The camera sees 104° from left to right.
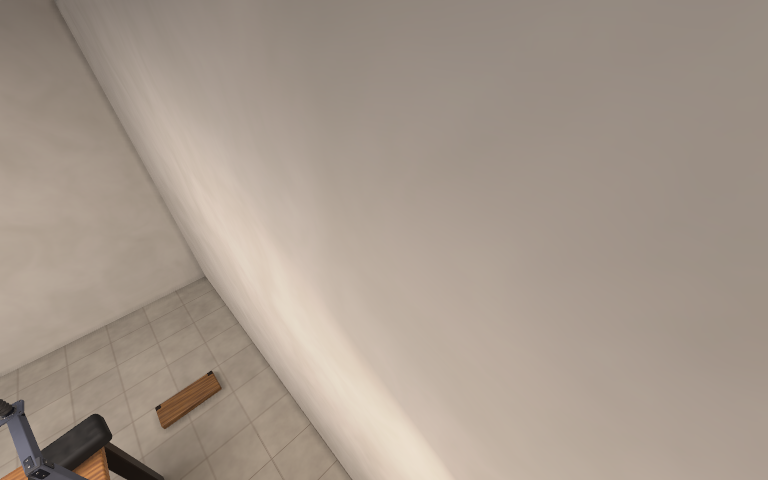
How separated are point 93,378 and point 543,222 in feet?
11.325

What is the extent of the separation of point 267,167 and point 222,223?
2.290 feet

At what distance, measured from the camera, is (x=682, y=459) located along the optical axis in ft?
0.710

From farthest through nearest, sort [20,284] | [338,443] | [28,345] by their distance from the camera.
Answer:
[28,345] → [20,284] → [338,443]

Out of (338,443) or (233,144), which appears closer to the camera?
(233,144)

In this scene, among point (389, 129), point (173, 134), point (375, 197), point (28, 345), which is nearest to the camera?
point (389, 129)

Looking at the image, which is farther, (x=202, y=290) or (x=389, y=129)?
(x=202, y=290)

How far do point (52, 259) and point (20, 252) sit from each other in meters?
0.173

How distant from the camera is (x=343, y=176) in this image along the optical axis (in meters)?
0.373

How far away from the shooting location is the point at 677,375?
193mm

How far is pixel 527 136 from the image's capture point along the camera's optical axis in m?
0.193

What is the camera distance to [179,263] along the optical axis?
120.07 inches

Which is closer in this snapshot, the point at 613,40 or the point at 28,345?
the point at 613,40

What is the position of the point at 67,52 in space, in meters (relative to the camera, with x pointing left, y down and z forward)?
(2.065, -1.223, 1.977)

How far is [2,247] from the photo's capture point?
7.038 feet

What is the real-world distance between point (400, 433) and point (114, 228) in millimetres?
3015

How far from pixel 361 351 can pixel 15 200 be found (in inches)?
115.82

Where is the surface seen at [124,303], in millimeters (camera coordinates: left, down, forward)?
(2442, 598, 2852)

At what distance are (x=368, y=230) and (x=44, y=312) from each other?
3490 mm

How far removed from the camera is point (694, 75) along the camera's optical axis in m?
0.131

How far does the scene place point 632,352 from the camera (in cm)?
20.7

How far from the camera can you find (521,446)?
1.171 ft

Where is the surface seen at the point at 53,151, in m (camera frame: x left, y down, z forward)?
(2.312, -0.619, 2.120)
